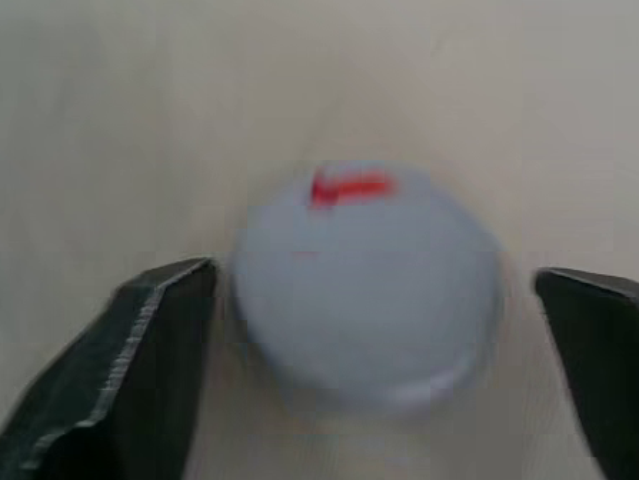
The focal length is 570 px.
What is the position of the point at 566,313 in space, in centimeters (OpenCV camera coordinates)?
(3.8, 1.1, 8.6)

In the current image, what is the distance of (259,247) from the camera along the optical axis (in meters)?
0.096

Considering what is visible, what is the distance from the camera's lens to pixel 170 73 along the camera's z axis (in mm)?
138

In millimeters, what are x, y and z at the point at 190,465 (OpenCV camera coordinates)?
(-20, 35, 89)

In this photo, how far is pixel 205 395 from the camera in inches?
3.72

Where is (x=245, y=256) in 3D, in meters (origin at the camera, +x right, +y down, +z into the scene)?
(-0.012, 0.003, 0.096)

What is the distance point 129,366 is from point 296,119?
0.080 m

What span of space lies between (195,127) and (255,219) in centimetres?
4.2

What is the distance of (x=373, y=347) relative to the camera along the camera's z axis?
8.7cm

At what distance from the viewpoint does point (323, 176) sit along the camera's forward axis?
0.105m

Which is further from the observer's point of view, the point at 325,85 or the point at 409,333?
the point at 325,85

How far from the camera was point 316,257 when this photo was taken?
0.309 ft

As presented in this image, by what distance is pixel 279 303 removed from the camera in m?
0.091

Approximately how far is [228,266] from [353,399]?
0.031 m

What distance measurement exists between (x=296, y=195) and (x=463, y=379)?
0.043 metres

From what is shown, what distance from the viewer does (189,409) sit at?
0.258ft

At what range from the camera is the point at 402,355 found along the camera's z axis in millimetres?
86

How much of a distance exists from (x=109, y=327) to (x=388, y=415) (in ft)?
0.151

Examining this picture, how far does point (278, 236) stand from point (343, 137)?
39 mm

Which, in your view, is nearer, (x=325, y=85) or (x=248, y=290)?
(x=248, y=290)
